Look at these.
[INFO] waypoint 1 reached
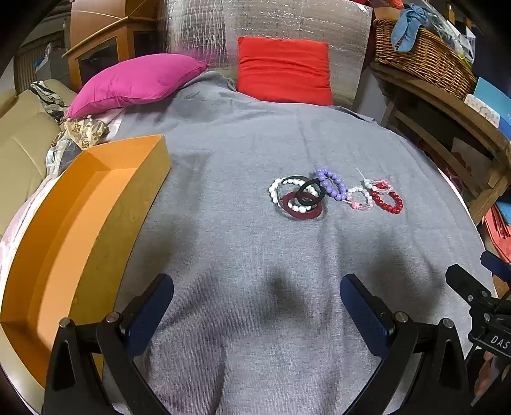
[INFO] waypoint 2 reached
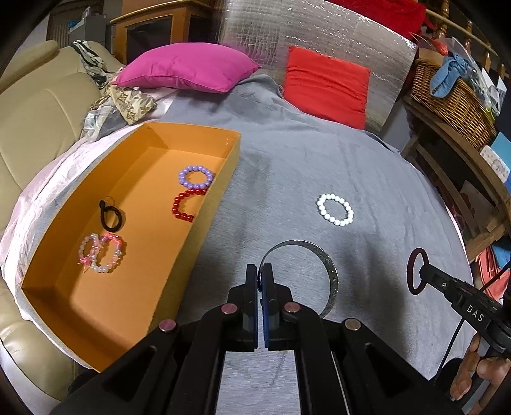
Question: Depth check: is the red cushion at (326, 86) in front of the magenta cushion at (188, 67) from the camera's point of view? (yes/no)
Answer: no

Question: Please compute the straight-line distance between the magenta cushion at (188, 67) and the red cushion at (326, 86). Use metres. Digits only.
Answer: 0.595

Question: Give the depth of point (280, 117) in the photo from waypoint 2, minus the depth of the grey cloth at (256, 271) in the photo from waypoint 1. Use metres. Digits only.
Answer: 0.334

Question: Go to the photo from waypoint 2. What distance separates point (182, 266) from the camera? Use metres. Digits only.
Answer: 0.176

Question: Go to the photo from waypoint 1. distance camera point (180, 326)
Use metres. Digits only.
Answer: 0.153

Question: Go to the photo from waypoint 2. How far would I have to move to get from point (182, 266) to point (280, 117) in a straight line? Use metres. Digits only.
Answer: 0.515

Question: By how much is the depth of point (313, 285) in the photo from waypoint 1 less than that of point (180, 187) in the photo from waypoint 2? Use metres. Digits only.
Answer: 0.106

